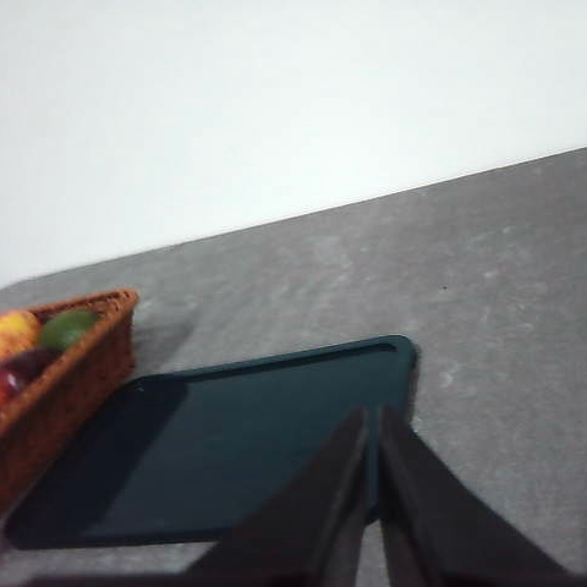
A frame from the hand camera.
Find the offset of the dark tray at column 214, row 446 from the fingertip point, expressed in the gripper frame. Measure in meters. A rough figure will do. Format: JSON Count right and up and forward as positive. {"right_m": -0.10, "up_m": -0.16, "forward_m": 0.21}
